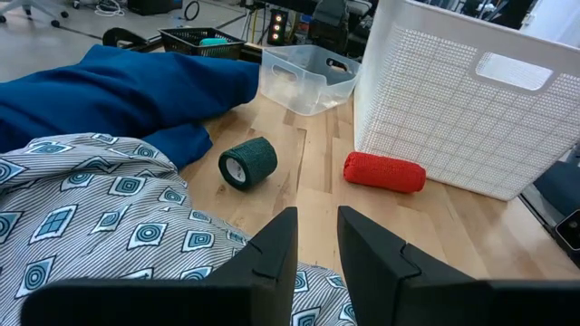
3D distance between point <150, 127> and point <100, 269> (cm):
22.2
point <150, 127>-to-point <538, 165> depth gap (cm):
6.8
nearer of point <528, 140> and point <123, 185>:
point <123, 185>
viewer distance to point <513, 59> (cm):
31.8
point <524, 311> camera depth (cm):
3.6
